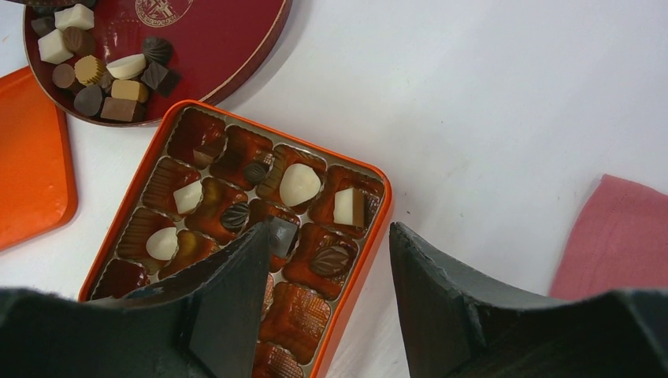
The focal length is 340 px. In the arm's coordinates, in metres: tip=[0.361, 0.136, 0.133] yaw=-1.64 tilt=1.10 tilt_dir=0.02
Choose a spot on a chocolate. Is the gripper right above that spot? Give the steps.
Chocolate: pixel (330, 263)
Going straight down, the gripper lands at: (356, 241)
Gap right in the image ≈ -0.020 m
Gap up in the image ≈ -0.015 m
Image right, in the arm's axes = (cos(yaw), sin(yaw)) = (cos(-1.64), sin(-1.64)) = (-0.069, -0.998)
Image up, in the arm's axes = (-sin(yaw), cos(yaw)) = (0.998, -0.069)
Move = gap right * image right + gap up * image up = -0.020 * (-0.069, -0.998) + (-0.015) * (0.998, -0.069) = (-0.014, 0.021) m
Goal = tip + move = (0.361, 0.136) + (-0.014, 0.021) = (0.347, 0.157) m
Length of the move = sqrt((-0.014)^2 + 0.021^2) = 0.025 m
Lined up (within 0.02 m)? 0.025 >= 0.02, so no
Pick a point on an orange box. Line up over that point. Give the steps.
Orange box: pixel (198, 129)
Going straight down, the gripper lands at: (356, 241)
Gap right in the image ≈ -0.125 m
Gap up in the image ≈ 0.091 m
Image right, in the arm's axes = (cos(yaw), sin(yaw)) = (cos(-1.64), sin(-1.64)) = (-0.069, -0.998)
Image up, in the arm's axes = (-sin(yaw), cos(yaw)) = (0.998, -0.069)
Move = gap right * image right + gap up * image up = -0.125 * (-0.069, -0.998) + 0.091 * (0.998, -0.069) = (0.099, 0.118) m
Goal = tip + move = (0.361, 0.136) + (0.099, 0.118) = (0.460, 0.254) m
Length of the move = sqrt(0.099^2 + 0.118^2) = 0.154 m
Already lined up (within 0.02 m)? 0.154 >= 0.02, so no
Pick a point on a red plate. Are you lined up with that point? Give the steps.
Red plate: pixel (221, 31)
Going straight down, the gripper lands at: (356, 241)
Gap right in the image ≈ -0.128 m
Gap up in the image ≈ 0.204 m
Image right, in the arm's axes = (cos(yaw), sin(yaw)) = (cos(-1.64), sin(-1.64)) = (-0.069, -0.998)
Image up, in the arm's axes = (-sin(yaw), cos(yaw)) = (0.998, -0.069)
Move = gap right * image right + gap up * image up = -0.128 * (-0.069, -0.998) + 0.204 * (0.998, -0.069) = (0.212, 0.114) m
Goal = tip + move = (0.361, 0.136) + (0.212, 0.114) = (0.573, 0.250) m
Length of the move = sqrt(0.212^2 + 0.114^2) = 0.241 m
Lined up (within 0.02 m)? 0.241 >= 0.02, so no
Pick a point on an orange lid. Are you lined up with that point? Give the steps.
Orange lid: pixel (38, 187)
Going straight down, the gripper lands at: (356, 241)
Gap right in the image ≈ -0.326 m
Gap up in the image ≈ 0.061 m
Image right, in the arm's axes = (cos(yaw), sin(yaw)) = (cos(-1.64), sin(-1.64)) = (-0.069, -0.998)
Image up, in the arm's axes = (-sin(yaw), cos(yaw)) = (0.998, -0.069)
Move = gap right * image right + gap up * image up = -0.326 * (-0.069, -0.998) + 0.061 * (0.998, -0.069) = (0.083, 0.321) m
Goal = tip + move = (0.361, 0.136) + (0.083, 0.321) = (0.444, 0.457) m
Length of the move = sqrt(0.083^2 + 0.321^2) = 0.332 m
Lined up (within 0.02 m)? 0.332 >= 0.02, so no
